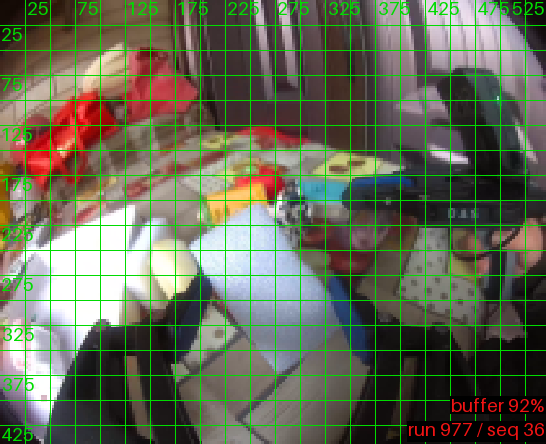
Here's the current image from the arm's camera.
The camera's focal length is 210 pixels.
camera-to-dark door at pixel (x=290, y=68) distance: 64.7 centimeters
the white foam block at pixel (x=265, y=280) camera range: 10.6 centimeters
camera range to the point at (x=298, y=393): 10.9 centimeters
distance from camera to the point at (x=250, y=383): 11.8 centimeters
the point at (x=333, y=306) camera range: 10.7 centimeters
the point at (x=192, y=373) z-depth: 12.3 centimeters
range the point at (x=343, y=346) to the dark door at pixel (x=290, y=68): 85.9 centimeters
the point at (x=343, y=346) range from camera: 13.3 centimeters
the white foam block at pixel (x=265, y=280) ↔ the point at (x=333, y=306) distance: 4.1 centimeters
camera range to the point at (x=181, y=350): 6.3 centimeters
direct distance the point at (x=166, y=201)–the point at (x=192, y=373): 29.5 centimeters
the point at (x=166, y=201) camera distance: 34.1 centimeters
